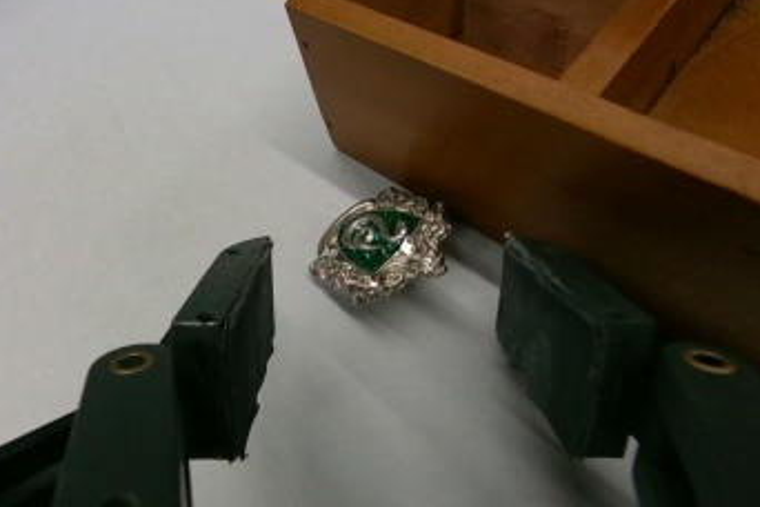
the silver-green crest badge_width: 4 cm.
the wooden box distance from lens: 8 cm.
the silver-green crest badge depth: 12 cm.
